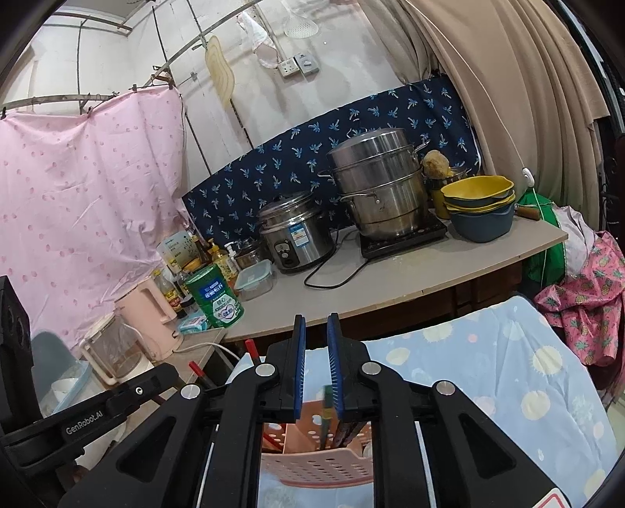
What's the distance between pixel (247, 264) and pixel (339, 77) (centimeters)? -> Approx. 98.4 centimeters.
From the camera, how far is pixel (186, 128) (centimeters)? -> Approx. 106.6 centimeters.
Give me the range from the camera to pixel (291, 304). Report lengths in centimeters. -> Approx. 70.1 centimeters.
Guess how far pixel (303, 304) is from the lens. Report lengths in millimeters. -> Approx. 673 millimeters.
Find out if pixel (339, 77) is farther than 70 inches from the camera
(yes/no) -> No.
